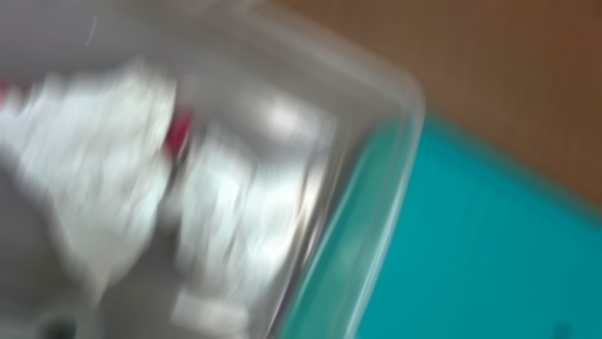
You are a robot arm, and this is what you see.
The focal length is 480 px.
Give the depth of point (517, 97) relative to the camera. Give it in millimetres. about 410 millimeters
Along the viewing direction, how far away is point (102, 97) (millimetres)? about 284 millimeters
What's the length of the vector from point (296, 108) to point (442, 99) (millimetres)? about 126 millimeters
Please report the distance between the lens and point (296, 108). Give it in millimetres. about 349 millimeters
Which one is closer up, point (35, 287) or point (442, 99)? point (35, 287)
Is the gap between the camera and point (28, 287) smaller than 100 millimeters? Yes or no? no
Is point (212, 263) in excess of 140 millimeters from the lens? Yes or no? yes
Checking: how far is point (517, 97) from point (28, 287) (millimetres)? about 399 millimeters
